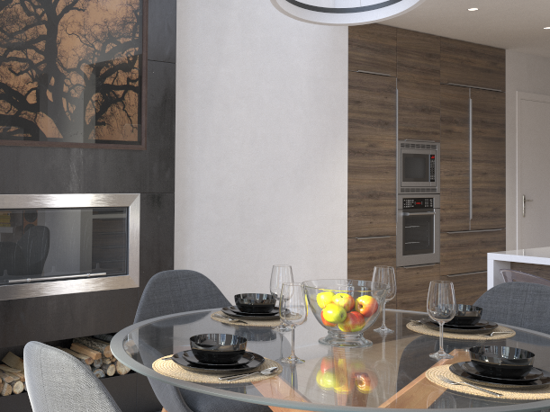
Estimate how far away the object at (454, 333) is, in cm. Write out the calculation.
Edge pixels: (405, 326), (515, 333)
Physical span ≈ 38.5 cm
Apparent span = √((515 - 405)² + (333 - 326)²) = 110 px
Focal length ≈ 800 px
Distance from the camera = focal length · physical span / apparent span = 800 · 38.5 / 110 = 280.0 cm
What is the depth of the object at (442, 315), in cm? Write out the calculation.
Edge pixels: (441, 280), (441, 359)
Physical span ≈ 23.4 cm
Apparent span = 359 - 280 = 79 px
Distance from the camera = focal length · physical span / apparent span = 800 · 23.4 / 79 = 237.0 cm
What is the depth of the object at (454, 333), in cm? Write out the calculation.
Edge pixels: (405, 326), (515, 334)
Physical span ≈ 38.6 cm
Apparent span = √((515 - 405)² + (334 - 326)²) = 110 px
Distance from the camera = focal length · physical span / apparent span = 800 · 38.6 / 110 = 280.7 cm
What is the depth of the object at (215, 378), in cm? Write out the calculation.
Edge pixels: (151, 366), (281, 370)
Physical span ≈ 36.0 cm
Apparent span = √((281 - 151)² + (370 - 366)²) = 130 px
Distance from the camera = focal length · physical span / apparent span = 800 · 36.0 / 130 = 221.5 cm
